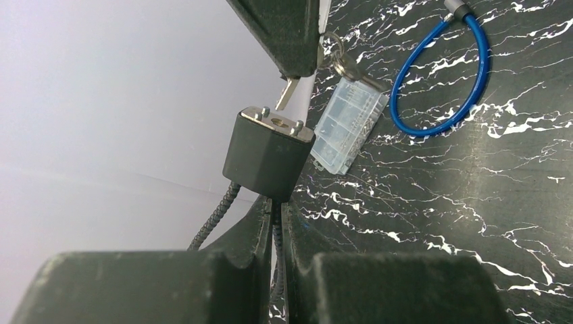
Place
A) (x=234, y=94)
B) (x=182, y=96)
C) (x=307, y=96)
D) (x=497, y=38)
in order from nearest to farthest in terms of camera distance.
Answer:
(x=497, y=38)
(x=182, y=96)
(x=234, y=94)
(x=307, y=96)

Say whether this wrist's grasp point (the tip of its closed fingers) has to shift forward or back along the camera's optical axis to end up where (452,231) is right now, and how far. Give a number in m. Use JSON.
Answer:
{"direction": "forward", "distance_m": 0.295}

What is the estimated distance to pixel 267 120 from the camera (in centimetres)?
11.7

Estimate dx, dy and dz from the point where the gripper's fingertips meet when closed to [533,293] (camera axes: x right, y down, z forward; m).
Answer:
(0.308, 0.138, 0.200)

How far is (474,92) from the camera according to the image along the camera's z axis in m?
0.455

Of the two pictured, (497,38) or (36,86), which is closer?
(497,38)

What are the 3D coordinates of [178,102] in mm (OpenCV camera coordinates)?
(-242, -146, 685)

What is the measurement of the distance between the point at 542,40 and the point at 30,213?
89.9 centimetres

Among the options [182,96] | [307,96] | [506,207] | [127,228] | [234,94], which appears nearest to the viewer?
[506,207]

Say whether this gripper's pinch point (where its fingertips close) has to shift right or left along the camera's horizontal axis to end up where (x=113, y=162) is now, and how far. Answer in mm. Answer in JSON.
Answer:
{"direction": "left", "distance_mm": 357}

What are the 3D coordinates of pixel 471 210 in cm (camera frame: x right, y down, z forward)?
(28.1, 6.7, 42.8)

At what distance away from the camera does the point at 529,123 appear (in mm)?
393

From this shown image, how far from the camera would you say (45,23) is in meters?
0.546

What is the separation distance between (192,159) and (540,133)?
0.647 meters

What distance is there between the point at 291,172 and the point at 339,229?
553 mm

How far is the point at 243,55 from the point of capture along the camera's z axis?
770 mm

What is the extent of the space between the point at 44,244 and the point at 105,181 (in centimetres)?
16.0

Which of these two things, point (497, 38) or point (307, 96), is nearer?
point (497, 38)

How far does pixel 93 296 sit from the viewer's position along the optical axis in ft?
0.101

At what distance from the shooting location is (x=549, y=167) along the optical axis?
0.365 m

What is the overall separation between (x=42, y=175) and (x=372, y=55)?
74.2cm

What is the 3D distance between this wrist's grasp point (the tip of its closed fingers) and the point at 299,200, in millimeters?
651

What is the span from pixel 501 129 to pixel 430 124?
0.115m

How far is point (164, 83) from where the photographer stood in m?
0.667

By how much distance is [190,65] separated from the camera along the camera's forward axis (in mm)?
697

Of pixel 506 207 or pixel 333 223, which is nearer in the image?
pixel 506 207

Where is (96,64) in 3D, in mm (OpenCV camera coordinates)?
(-379, -207, 595)
